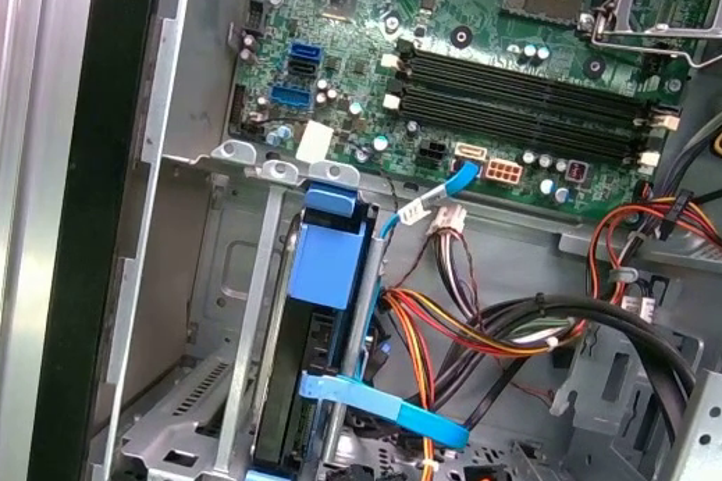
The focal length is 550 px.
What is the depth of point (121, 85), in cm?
16.8
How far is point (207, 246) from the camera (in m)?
0.35
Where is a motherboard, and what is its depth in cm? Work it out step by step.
Position in the image: (422, 66)
Endpoints: (247, 19), (678, 105)
Span in the image = sqrt((678 - 247)**2 + (105 - 19)**2) = 439 px
True span ~ 24.4 cm
Distance = focal length * true span / span in the image = 550 * 24.4 / 439 = 30.6 cm
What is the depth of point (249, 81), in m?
0.32
